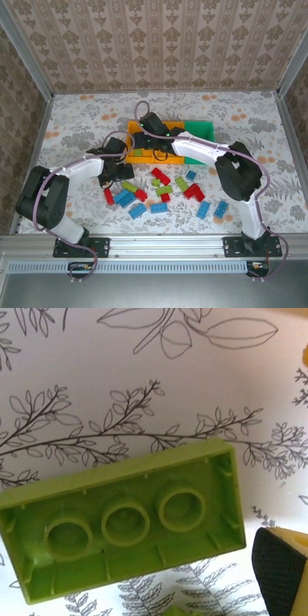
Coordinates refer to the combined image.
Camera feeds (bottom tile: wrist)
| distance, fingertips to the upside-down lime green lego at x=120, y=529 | 0.6 cm |
